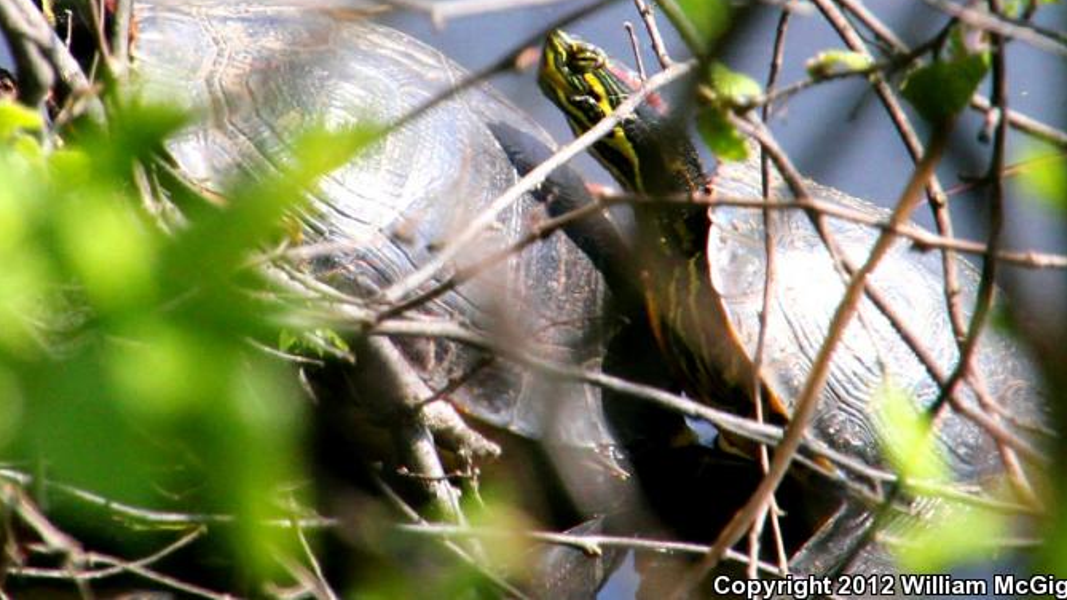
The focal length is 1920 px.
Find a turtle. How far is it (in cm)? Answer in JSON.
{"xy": [803, 299], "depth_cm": 73.0}
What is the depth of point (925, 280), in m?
0.752
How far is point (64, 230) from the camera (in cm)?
35.5
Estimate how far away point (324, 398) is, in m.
0.669
